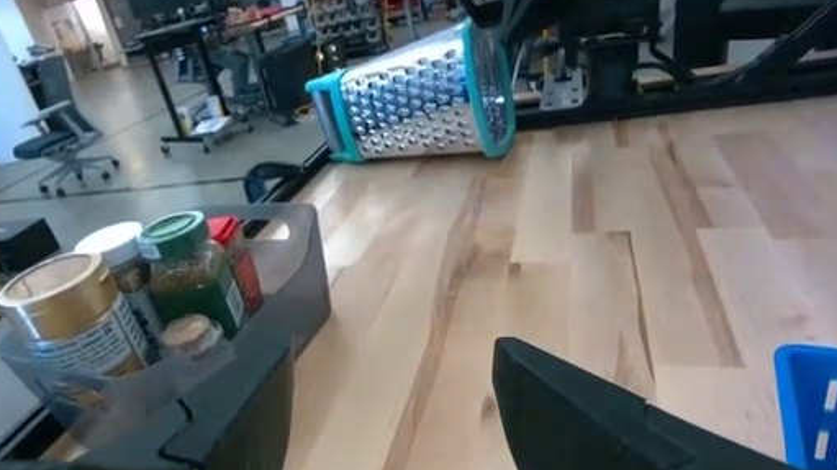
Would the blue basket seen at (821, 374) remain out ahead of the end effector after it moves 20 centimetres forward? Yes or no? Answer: no
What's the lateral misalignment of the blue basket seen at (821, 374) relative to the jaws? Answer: Something like 17.6 centimetres to the right.
